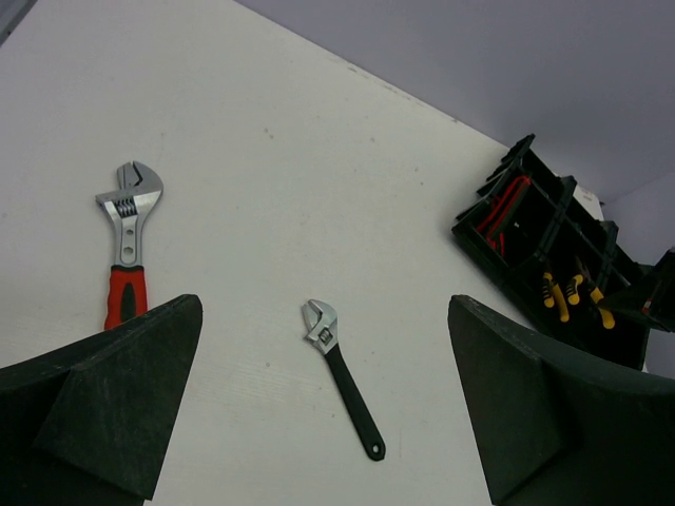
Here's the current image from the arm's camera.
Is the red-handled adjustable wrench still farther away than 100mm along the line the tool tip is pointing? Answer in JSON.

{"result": true}

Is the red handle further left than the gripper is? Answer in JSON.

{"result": true}

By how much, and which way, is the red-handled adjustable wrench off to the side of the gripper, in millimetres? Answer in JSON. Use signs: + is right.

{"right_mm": -212}

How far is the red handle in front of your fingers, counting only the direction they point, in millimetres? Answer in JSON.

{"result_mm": 130}

